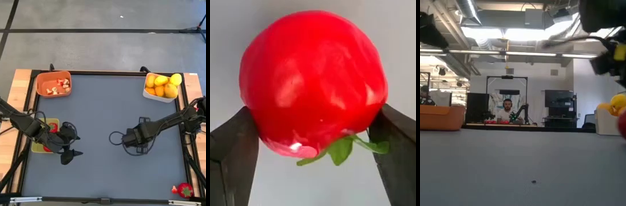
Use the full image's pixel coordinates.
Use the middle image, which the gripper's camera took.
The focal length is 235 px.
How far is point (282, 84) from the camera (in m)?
0.083
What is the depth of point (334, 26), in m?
0.090
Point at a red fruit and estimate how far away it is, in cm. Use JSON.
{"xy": [312, 82], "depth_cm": 8.1}
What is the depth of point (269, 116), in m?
0.087
